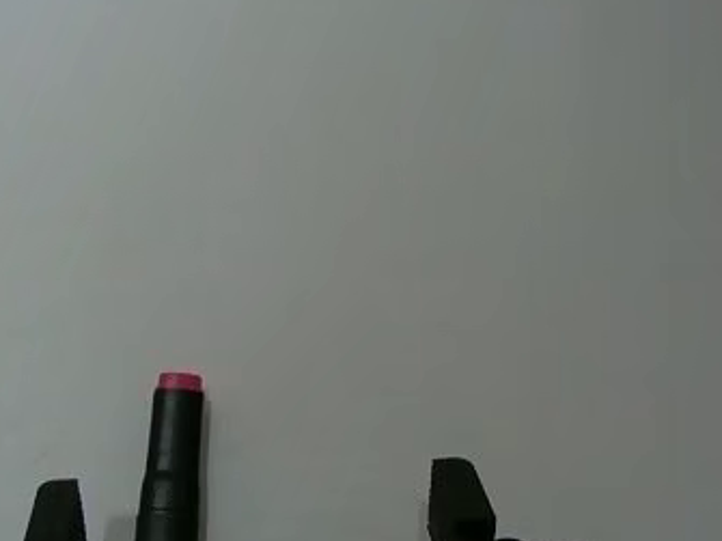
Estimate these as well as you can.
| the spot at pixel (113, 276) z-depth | 25.7 cm |
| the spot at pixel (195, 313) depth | 25.8 cm |
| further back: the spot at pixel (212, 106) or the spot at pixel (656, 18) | the spot at pixel (656, 18) |
